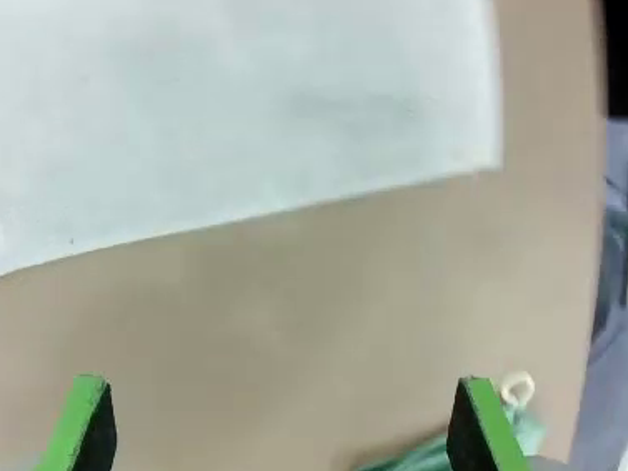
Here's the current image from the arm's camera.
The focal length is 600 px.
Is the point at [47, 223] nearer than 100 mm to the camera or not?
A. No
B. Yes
A
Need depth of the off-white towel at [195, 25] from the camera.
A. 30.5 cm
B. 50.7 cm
A
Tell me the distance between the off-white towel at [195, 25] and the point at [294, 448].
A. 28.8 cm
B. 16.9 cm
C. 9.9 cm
A
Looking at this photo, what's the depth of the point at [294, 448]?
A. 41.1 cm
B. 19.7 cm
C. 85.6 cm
A
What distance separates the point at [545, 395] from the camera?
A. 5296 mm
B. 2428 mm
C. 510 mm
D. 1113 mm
C
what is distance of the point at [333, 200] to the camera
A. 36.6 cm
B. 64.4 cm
A
